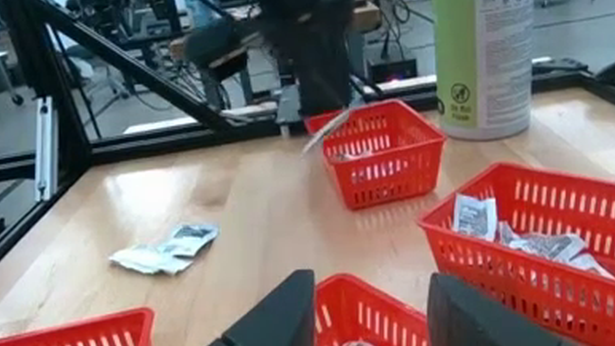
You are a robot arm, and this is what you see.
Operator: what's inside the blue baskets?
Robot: the baskets are red, not blue
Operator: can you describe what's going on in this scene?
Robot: a robot workspace has a light wooden tabletop with several red plastic baskets on it, some holding small packets. a couple of pale packets lie loose on the left, and a green and white canister stands at the back. behind it there's a dark frame and a cluttered room with cables on the floor.
Operator: Give the depth of the spot at column 606, row 206 relative to the camera. Answer in a sentence.
Robot: The spot at column 606, row 206 sits about 0.355 meters away.
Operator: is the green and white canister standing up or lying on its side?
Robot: it's standing upright.
Operator: What distance separates the red basket @ column 383, row 155 from the camera? Answer in a sentence.
Robot: It's roughly 0.478 meters from the lens.
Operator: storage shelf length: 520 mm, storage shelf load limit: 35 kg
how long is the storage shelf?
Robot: 520 mm
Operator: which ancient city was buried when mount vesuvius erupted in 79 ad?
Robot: pompeii was buried by that eruption, along with nearby herculaneum.
